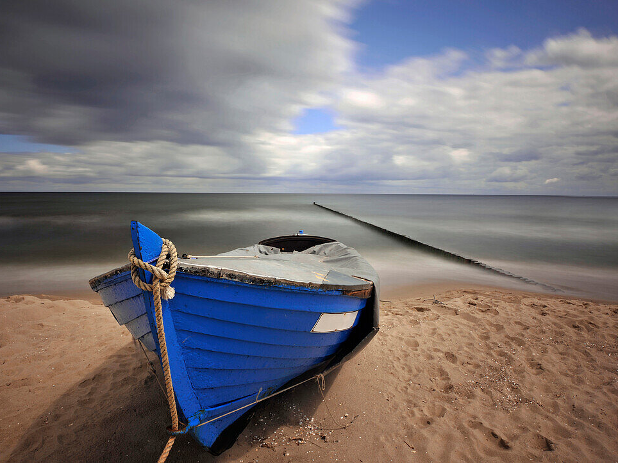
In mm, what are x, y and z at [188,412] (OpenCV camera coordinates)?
(-1207, 1797, 2799)

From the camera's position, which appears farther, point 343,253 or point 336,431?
point 343,253

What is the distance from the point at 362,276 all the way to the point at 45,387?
4.88 meters

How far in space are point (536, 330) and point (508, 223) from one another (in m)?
35.5

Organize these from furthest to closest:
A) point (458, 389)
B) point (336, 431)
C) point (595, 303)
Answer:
point (595, 303), point (458, 389), point (336, 431)

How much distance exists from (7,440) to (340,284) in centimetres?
422

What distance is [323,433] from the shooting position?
345 cm

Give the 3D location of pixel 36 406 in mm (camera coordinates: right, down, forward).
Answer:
(-3582, 2298, 3579)

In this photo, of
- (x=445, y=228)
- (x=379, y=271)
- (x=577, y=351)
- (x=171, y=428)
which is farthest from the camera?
(x=445, y=228)

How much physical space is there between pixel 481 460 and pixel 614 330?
482 centimetres

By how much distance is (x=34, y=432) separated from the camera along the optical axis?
3.22 metres

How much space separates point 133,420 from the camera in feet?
11.5

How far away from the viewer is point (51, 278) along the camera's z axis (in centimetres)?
1025

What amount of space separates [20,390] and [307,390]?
4.00 metres

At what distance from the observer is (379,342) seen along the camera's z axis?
17.9ft

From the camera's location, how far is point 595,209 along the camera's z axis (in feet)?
241

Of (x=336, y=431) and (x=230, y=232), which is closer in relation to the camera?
(x=336, y=431)

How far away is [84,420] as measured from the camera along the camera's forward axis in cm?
346

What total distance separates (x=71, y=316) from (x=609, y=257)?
77.0ft

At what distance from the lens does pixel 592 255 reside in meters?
16.8

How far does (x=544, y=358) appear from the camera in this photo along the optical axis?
4.89 m

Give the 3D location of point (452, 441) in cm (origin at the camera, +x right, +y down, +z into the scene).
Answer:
(161, 238, 337)

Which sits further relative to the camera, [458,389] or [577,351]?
[577,351]
